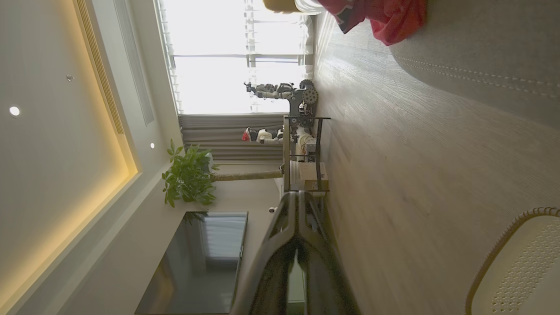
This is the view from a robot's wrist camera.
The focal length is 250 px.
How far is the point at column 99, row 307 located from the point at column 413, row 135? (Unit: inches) About 117.5 in.
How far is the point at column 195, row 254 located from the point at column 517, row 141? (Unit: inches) About 108.3 in.
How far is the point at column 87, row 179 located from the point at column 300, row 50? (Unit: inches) About 124.7 in.
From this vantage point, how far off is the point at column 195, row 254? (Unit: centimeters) Its depth is about 262.5 cm.
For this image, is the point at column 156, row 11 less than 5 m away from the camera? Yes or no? Yes
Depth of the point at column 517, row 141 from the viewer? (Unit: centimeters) Close to 47.8 cm.
